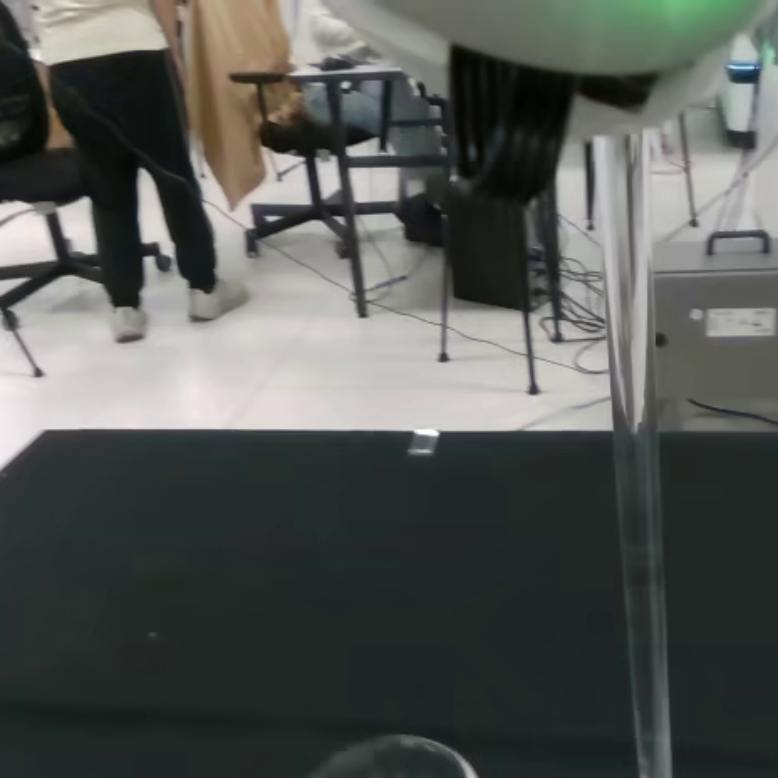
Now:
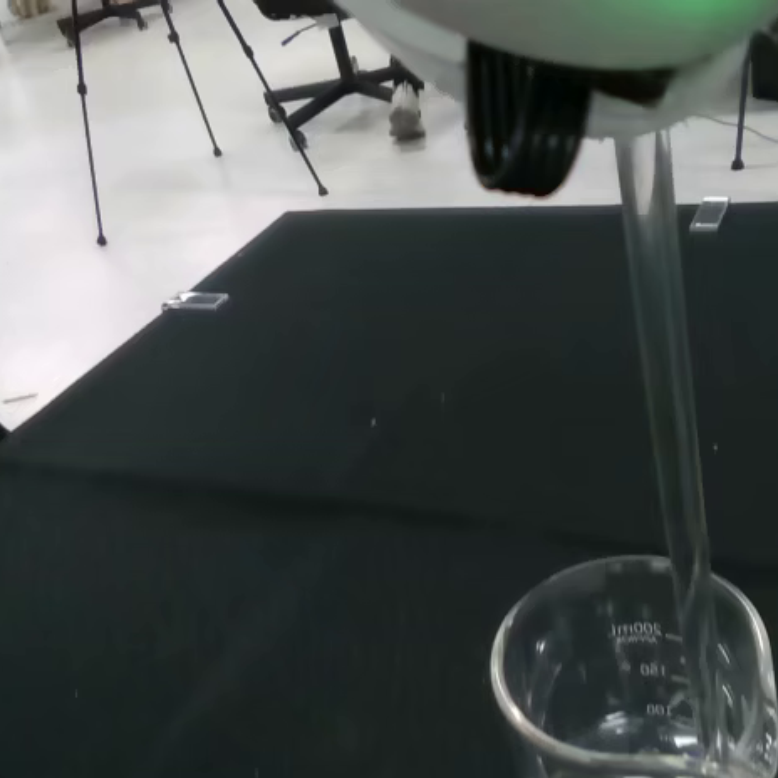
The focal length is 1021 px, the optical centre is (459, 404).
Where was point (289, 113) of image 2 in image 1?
[0, 292]
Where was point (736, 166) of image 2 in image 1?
[443, 359]
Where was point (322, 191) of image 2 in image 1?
[38, 373]
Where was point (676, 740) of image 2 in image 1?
out of view
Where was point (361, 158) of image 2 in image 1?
[78, 341]
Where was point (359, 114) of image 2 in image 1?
[76, 295]
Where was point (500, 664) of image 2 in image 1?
out of view
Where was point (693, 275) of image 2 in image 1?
[416, 495]
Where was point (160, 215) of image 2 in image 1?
out of view
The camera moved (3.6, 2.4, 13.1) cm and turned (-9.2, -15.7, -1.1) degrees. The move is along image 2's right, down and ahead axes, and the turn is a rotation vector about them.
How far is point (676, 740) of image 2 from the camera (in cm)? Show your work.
In image 1: out of view, so can't triangulate
Depth by eye ≈ 29.8 cm
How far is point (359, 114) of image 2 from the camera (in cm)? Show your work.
In image 1: (76, 295)
Lens distortion: small
Without the rotation = (76, 295) rotated by (9.2, 15.7, 1.1) degrees = (370, 131)
Disparity in y = 131 - 114 = 17 px
Pixels from centre = 131 - 404 = -273 px
Depth = (focal length × move down - pixels from centre × move ahead) / disparity = (1021 × 2.4 - (-273) × 13.1) / 17 = (2450.4 - (-3576.3)) / 17 = 6026.7 / 17 = 354.5 cm
